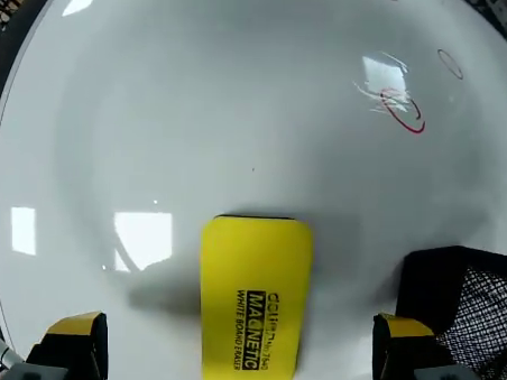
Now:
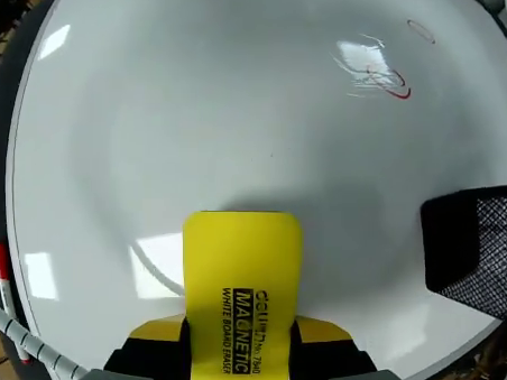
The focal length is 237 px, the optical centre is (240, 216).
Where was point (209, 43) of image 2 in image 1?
[216, 31]
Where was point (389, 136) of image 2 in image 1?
[391, 171]
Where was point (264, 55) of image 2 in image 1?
[272, 55]
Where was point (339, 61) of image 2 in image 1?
[357, 78]
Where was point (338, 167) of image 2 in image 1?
[325, 196]
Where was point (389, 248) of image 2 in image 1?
[362, 292]
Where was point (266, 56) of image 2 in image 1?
[274, 57]
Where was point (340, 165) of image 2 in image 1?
[328, 194]
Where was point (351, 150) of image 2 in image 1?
[345, 180]
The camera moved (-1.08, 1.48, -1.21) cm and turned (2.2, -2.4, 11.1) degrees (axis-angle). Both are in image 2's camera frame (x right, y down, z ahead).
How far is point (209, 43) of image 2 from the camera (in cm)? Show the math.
Same point in image 1: (216, 31)
Lens distortion: too large to triangulate
Depth by eye ≈ 14.2 cm
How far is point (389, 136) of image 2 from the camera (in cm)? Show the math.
Same point in image 1: (391, 171)
Lens distortion: too large to triangulate
Depth by eye ≈ 13.7 cm
